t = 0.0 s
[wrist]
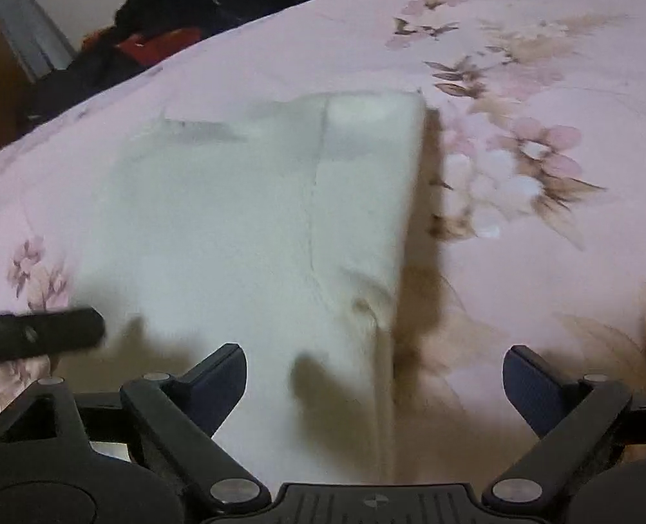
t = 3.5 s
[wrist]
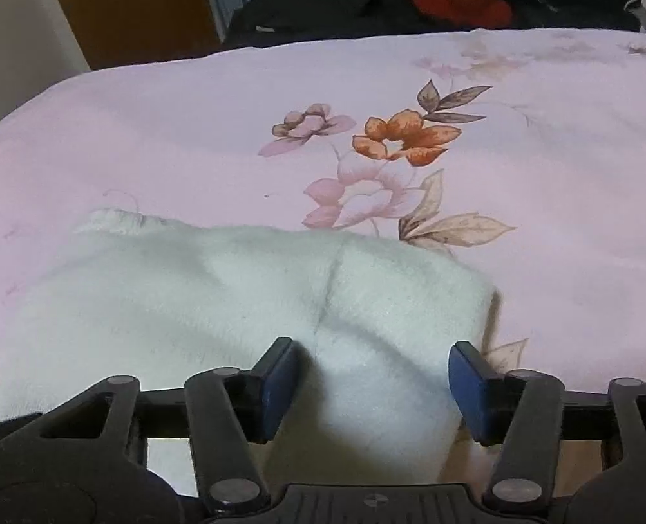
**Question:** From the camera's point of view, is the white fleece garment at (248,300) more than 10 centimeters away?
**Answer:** Yes

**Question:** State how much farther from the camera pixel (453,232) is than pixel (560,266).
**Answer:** Approximately 2.7 centimeters

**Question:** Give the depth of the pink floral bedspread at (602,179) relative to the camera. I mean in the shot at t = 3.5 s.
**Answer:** Approximately 19.3 centimeters

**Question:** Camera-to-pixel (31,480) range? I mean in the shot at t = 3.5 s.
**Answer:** Approximately 5.3 centimeters

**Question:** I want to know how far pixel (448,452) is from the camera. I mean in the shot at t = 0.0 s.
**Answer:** Approximately 16.7 centimeters

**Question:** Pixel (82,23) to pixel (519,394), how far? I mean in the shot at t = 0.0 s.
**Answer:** Approximately 221.5 centimeters

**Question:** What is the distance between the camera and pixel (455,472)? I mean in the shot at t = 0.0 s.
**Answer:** Approximately 16.1 centimeters

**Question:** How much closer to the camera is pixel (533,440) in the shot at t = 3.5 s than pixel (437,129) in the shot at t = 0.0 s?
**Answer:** 20.0 centimeters

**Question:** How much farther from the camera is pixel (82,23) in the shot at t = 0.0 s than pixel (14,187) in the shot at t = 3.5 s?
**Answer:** 136.9 centimeters

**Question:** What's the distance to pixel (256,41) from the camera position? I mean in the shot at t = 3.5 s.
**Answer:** Approximately 88.9 centimeters

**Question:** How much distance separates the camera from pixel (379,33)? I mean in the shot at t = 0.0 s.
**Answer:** Approximately 35.8 centimeters

